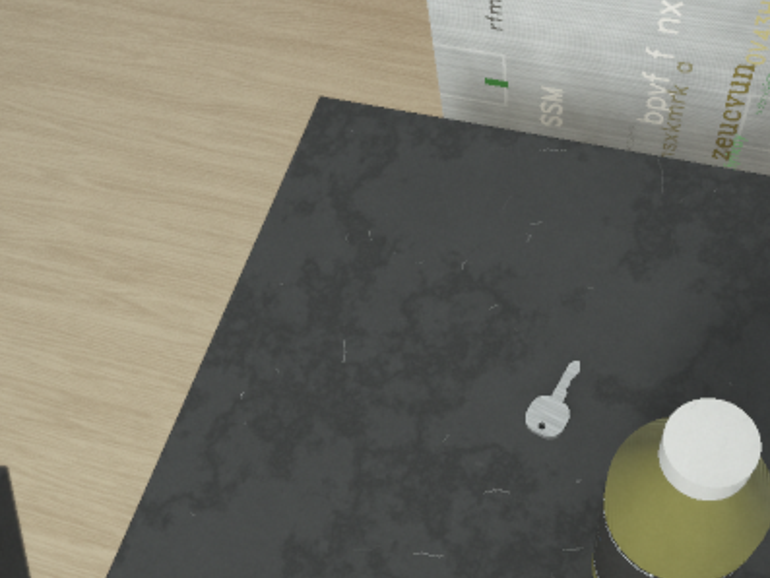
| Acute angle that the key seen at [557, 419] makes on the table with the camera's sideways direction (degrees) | 59 |
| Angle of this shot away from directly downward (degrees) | 32 |
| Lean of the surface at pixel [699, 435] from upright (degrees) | 90 |
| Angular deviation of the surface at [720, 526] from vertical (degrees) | 27 |
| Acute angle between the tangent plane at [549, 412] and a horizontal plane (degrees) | 1 |
